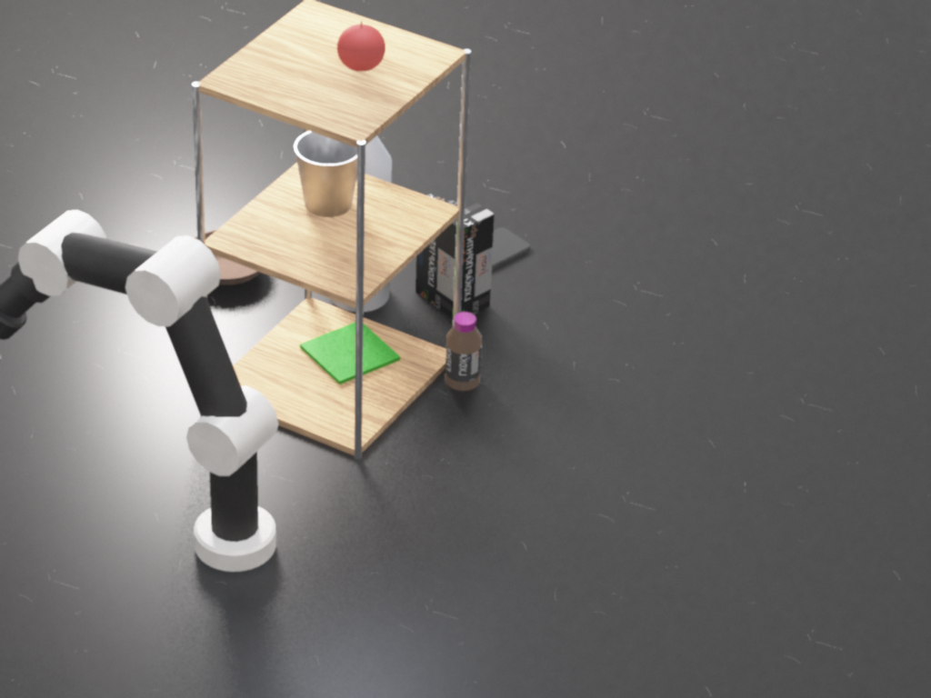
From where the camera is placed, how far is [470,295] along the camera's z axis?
12.816 feet

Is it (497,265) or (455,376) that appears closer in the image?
(455,376)

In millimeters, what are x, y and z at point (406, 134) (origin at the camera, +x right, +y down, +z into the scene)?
(-93, -341, 4312)

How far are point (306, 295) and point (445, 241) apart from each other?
0.226 m

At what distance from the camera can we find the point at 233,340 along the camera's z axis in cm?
386.6

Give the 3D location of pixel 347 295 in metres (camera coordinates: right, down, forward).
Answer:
(-0.153, -0.069, 3.524)

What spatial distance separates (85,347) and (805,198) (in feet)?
3.758

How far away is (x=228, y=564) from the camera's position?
11.368 feet

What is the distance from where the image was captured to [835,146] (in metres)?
4.323

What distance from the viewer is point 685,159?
4279 millimetres

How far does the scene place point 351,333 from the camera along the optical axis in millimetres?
3860

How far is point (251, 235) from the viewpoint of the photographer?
11.893 ft

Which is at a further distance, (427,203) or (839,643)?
(427,203)

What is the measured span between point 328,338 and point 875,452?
2.562 feet

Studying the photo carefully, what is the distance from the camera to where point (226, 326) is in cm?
389.2

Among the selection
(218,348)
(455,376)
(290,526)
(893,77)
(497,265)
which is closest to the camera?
(218,348)

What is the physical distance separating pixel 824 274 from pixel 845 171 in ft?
0.947
